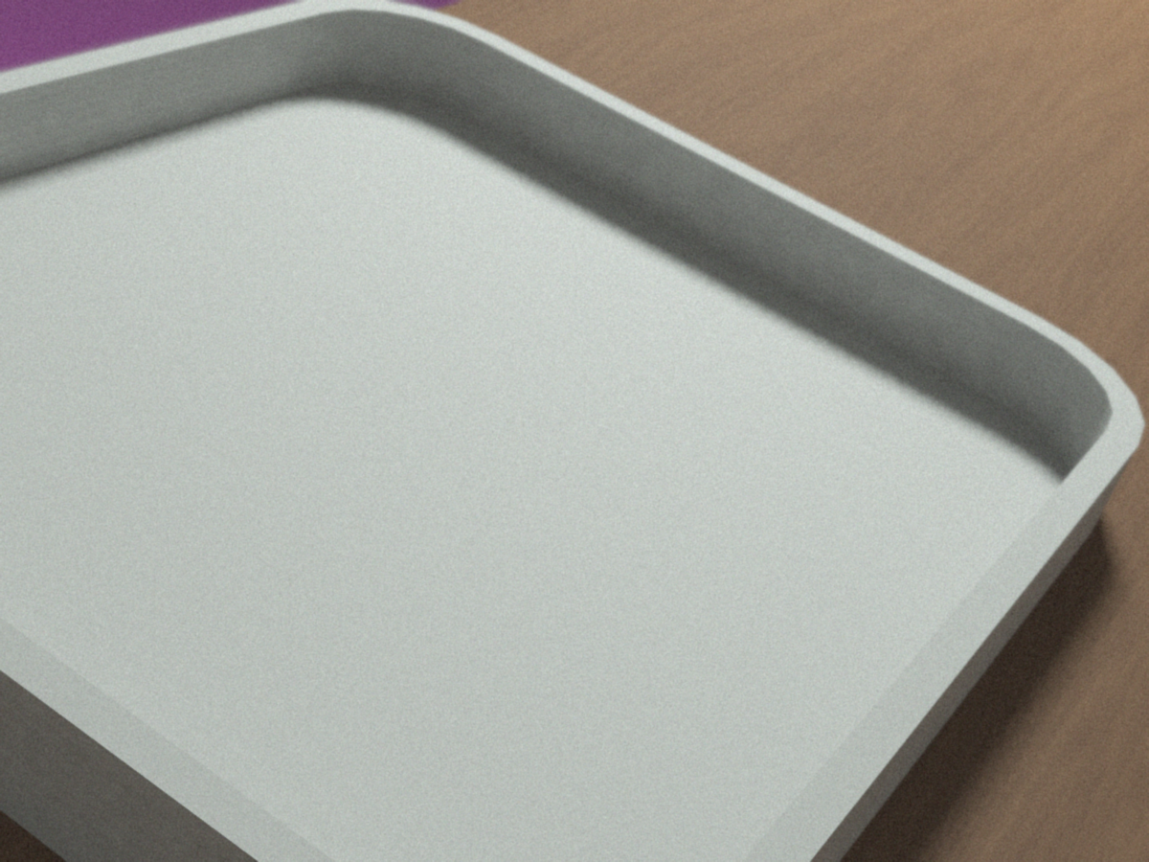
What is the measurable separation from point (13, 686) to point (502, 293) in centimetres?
18.9

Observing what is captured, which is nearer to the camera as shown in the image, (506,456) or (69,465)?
(69,465)

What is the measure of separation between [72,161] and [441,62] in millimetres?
116

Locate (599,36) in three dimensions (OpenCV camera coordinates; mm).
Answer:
(8, -124, 571)

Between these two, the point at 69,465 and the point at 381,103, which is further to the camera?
the point at 381,103

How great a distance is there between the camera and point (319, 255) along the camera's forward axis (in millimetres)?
401

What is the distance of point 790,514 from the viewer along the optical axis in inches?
14.45

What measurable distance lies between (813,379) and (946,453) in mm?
35

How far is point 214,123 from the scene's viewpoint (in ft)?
1.443

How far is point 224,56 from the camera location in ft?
1.427

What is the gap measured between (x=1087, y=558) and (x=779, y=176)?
6.69 inches

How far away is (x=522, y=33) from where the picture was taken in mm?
555

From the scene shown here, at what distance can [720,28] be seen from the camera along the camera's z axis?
61.0cm

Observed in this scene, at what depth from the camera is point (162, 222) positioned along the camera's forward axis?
1.291 feet

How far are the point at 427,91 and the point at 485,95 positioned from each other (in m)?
0.017

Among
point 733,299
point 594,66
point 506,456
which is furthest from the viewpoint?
point 594,66

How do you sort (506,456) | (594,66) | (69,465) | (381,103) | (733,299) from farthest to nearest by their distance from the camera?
(594,66) > (381,103) > (733,299) > (506,456) > (69,465)

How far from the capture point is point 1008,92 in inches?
25.16

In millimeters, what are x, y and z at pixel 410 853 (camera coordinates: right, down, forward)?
(-24, 61, 264)

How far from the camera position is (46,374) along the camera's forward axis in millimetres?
336

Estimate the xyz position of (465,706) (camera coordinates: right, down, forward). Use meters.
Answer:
(-0.018, 0.044, 0.293)

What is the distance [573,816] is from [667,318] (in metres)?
0.168

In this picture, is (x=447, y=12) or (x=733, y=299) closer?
(x=733, y=299)
